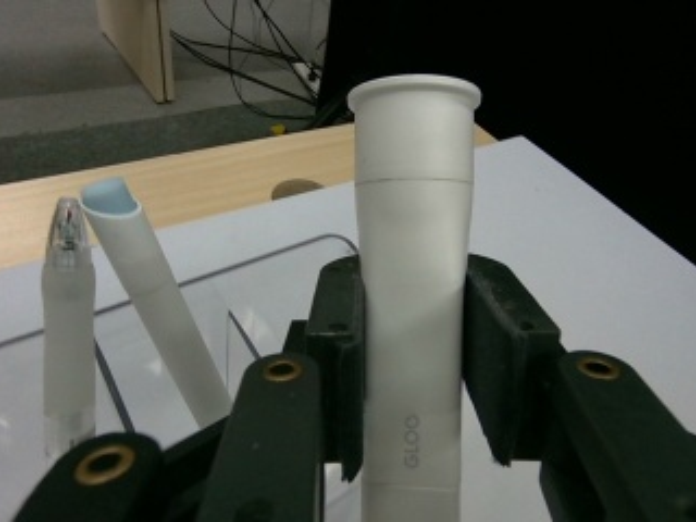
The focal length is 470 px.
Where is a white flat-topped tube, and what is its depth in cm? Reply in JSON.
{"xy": [116, 218], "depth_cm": 11.1}
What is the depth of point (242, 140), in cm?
149.7
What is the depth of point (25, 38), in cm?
164.7
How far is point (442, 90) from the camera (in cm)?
7.8
